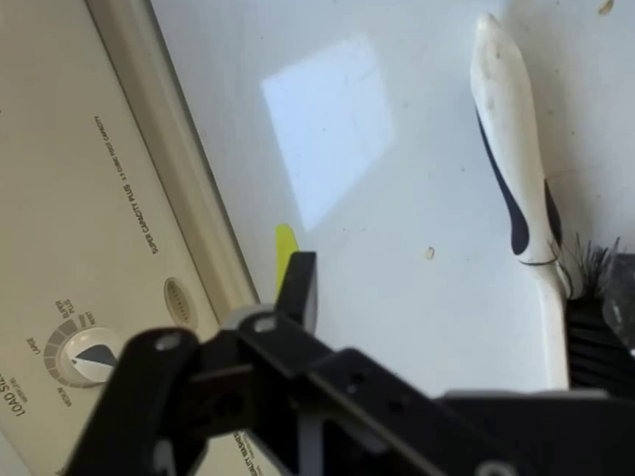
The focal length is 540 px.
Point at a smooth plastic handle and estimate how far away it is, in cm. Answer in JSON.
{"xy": [503, 97], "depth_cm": 23.9}
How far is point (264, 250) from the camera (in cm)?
38.6
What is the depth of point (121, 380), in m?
0.096
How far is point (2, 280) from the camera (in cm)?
31.9
